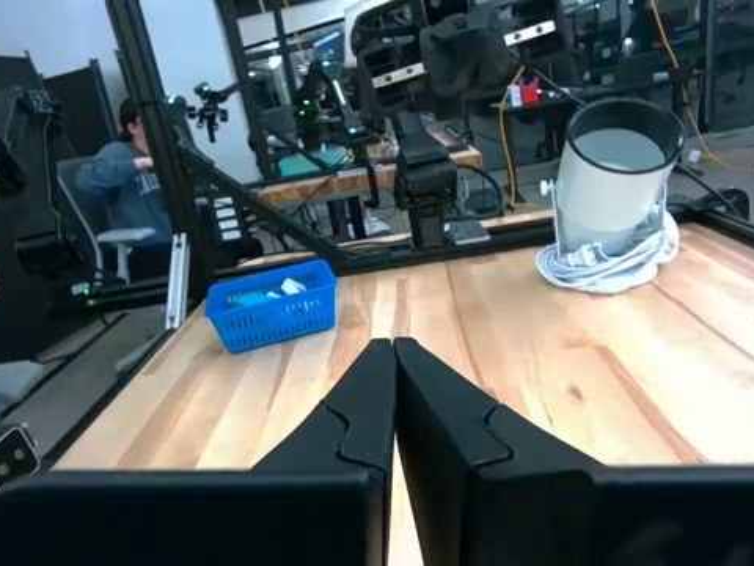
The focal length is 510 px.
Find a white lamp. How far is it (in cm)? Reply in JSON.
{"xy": [616, 228], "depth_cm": 55.1}
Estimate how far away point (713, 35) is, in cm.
429.0
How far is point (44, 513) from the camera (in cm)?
3.4
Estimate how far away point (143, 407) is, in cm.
50.8
